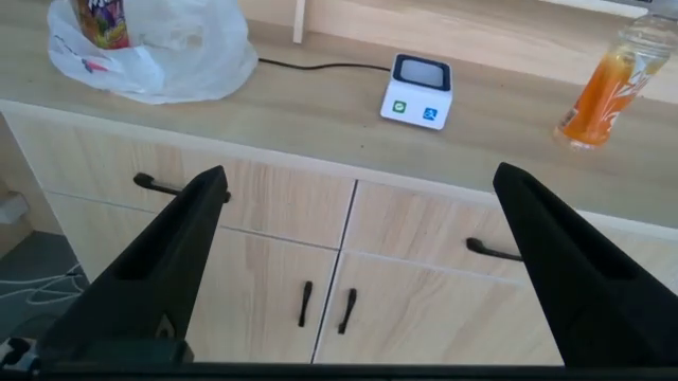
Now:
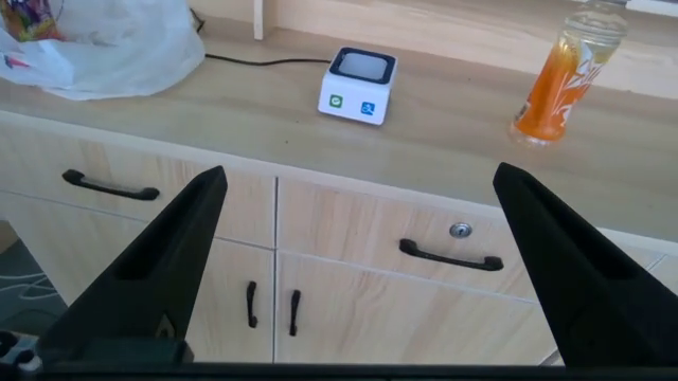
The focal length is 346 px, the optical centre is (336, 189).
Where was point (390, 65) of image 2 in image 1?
[446, 72]
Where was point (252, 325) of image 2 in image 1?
[301, 324]
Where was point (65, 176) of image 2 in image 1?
[135, 179]
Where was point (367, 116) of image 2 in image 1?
[428, 122]
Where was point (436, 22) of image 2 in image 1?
[471, 30]
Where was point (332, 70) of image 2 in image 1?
[395, 77]
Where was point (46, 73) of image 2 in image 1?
[130, 77]
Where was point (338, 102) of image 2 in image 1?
[401, 107]
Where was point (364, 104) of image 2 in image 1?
[427, 110]
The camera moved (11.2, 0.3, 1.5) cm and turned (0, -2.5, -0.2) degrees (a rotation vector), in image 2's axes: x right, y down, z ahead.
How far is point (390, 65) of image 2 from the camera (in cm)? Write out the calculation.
Same point in image 1: (446, 72)
Lens distortion: small
Corrected for the turn = (446, 72) rotated by (0, 2.5, 0.2) degrees = (463, 71)
Disparity in x = 463 - 390 = 73 px
Pixels from centre = 463 - 336 = 127 px
Depth = (focal length × move right - pixels from centre × move ahead) / disparity = (346 × 11.2 - 127 × 1.5) / 73 = (3875.2 - 190.5) / 73 = 3684.7 / 73 = 50.5 cm
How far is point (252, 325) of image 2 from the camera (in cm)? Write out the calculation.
Same point in image 1: (301, 324)
Lens distortion: small
Corrected for the turn = (301, 324) rotated by (0, 2.5, 0.2) degrees = (316, 323)
Disparity in x = 316 - 252 = 64 px
Pixels from centre = 316 - 336 = -20 px
Depth = (focal length × move right - pixels from centre × move ahead) / disparity = (346 × 11.2 - (-20) × 1.5) / 64 = (3875.2 - (-30)) / 64 = 3905.2 / 64 = 61.0 cm
